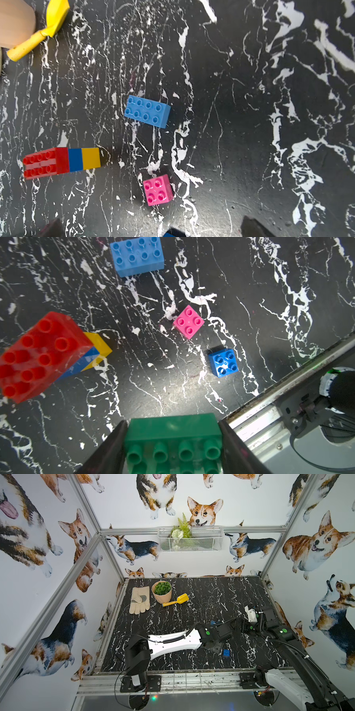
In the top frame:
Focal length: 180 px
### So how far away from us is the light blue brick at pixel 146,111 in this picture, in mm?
Its depth is about 261 mm.

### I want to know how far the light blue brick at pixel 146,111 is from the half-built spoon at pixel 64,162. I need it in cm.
Best guess: 12.6 cm.

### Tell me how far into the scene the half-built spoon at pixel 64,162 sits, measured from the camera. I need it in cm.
About 23.9 cm from the camera.

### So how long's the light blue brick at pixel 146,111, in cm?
Best guess, 6.7 cm.

